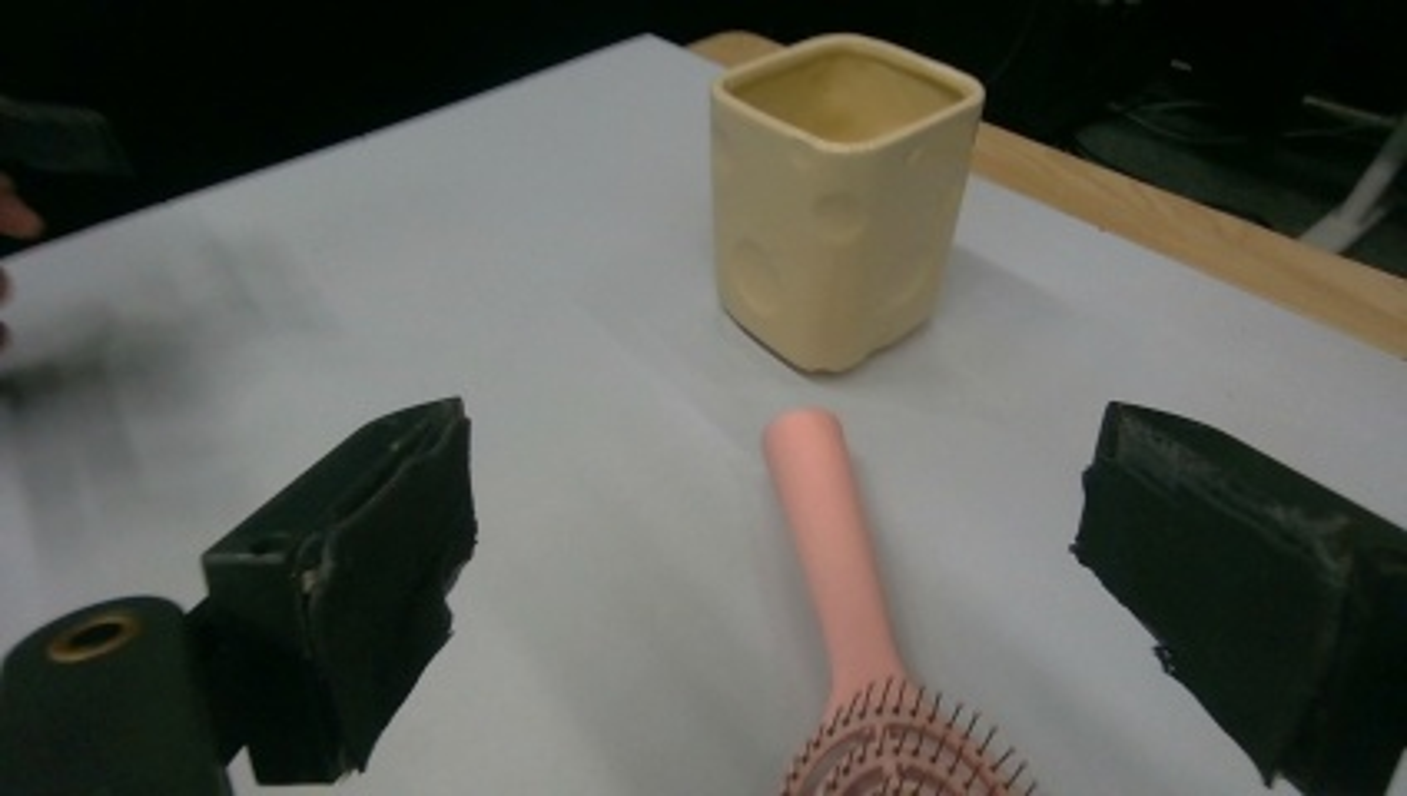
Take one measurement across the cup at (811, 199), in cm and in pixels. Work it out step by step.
True size ≈ 9.5 cm
Edges: (712, 177), (952, 231)
Size in the image = sqrt((952 - 712)^2 + (231 - 177)^2) = 246 px
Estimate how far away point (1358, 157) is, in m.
1.514
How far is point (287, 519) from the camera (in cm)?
6.6
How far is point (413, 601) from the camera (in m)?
0.078
